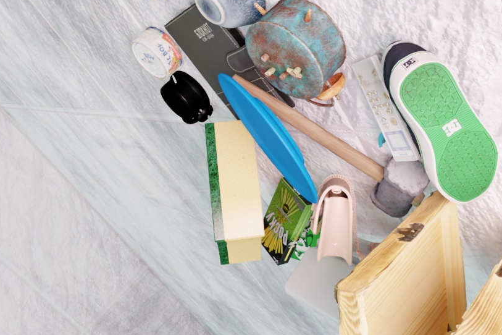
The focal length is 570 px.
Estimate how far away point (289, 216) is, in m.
1.040
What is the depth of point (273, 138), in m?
0.784
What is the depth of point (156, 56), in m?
0.969
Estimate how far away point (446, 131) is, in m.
0.604
